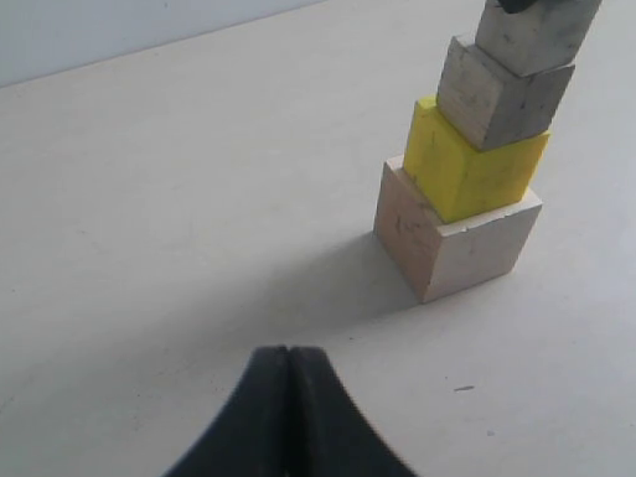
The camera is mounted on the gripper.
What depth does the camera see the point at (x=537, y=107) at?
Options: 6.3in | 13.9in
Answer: 13.9in
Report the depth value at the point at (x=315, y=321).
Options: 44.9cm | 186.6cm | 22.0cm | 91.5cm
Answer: 44.9cm
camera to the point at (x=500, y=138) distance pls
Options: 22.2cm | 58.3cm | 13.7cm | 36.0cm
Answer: 36.0cm
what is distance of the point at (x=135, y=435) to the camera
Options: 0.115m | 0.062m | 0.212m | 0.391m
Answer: 0.391m
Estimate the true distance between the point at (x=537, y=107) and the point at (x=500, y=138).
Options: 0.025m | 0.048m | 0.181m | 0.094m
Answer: 0.025m
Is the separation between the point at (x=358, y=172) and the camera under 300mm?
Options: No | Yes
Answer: No
